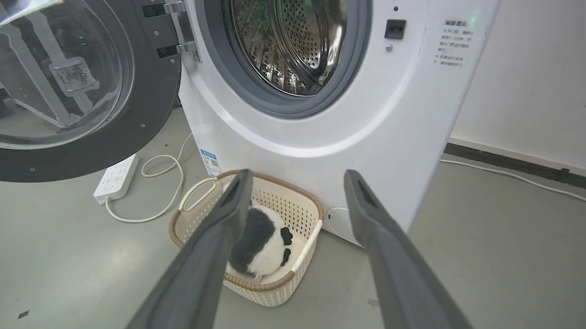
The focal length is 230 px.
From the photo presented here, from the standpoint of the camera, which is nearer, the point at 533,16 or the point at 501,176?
the point at 533,16

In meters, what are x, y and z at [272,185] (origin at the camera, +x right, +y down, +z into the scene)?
(-0.050, 0.051, 0.565)

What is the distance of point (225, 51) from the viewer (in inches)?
18.76

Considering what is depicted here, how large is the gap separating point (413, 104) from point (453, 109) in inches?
1.80

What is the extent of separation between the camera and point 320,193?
503mm

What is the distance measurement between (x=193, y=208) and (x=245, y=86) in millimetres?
301

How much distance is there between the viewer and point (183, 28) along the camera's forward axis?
1.514 ft

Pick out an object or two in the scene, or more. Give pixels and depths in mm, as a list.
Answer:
- white power strip [117,179]: 806 mm
- door [147,113]: 485 mm
- steel drum [293,39]: 675 mm

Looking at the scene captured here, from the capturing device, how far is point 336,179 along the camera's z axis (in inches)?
17.85

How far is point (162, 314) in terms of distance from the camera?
0.173ft

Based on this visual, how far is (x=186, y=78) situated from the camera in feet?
1.776

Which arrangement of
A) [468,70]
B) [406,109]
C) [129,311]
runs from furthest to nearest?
1. [129,311]
2. [406,109]
3. [468,70]

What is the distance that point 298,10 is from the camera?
0.638 m

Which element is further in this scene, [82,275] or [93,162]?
[82,275]

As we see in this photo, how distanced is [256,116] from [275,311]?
0.415m

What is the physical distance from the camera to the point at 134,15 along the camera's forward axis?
0.394 meters

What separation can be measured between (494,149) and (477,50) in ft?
2.268

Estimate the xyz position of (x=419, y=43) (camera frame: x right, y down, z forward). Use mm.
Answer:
(148, -143, 266)
